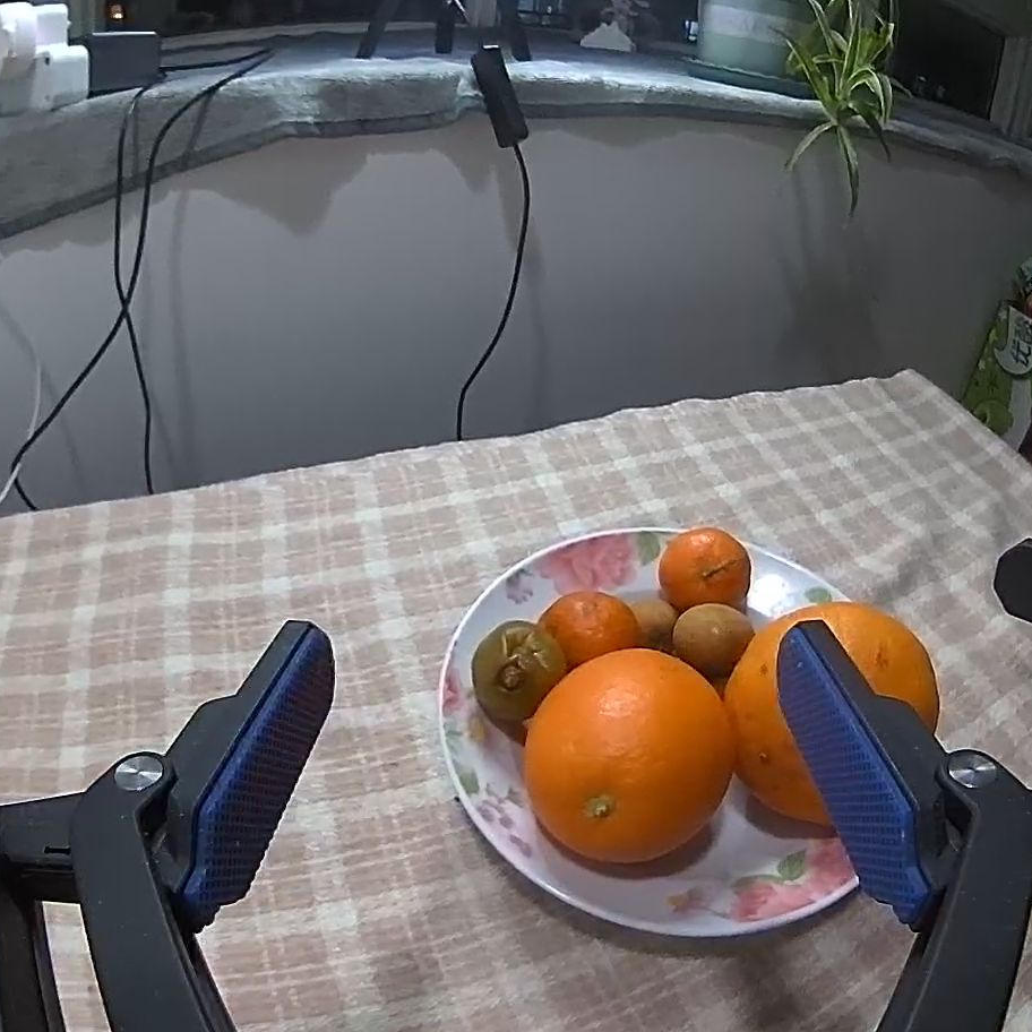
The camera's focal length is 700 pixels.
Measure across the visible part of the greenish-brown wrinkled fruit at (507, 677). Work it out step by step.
Real size ≈ 3.3 cm
Edges: (483, 708), (544, 632)
Apparent size = sqrt((544 - 483)^2 + (708 - 632)^2) = 97 px
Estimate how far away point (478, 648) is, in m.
0.228
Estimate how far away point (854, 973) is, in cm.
16.4
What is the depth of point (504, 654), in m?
0.219
